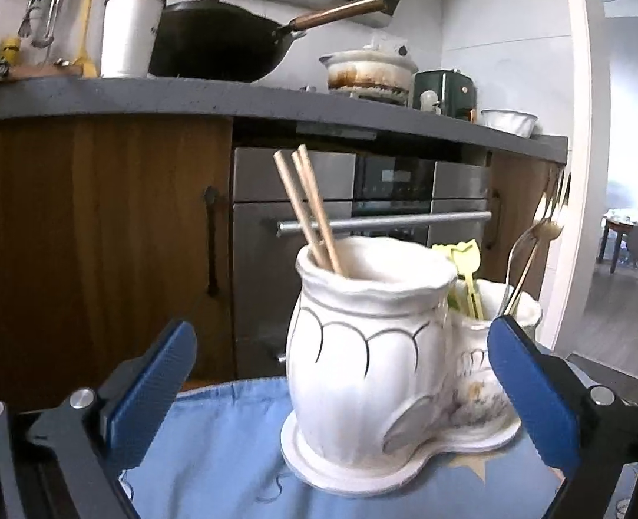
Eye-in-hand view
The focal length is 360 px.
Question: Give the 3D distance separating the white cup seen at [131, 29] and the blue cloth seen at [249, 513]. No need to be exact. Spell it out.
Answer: Five hundred six millimetres

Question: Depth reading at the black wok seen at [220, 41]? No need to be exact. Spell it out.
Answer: Five hundred fifty-six millimetres

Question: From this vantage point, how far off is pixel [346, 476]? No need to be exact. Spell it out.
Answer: One hundred ninety-four millimetres

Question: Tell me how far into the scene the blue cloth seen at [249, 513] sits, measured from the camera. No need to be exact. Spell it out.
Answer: One hundred seventy-six millimetres

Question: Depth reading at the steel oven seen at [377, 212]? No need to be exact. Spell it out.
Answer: Six hundred twenty-two millimetres

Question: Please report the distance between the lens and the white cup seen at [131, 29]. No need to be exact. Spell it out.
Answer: Three hundred forty-five millimetres

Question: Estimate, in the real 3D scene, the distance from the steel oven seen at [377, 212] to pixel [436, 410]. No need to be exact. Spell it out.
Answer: Four hundred seventy-two millimetres

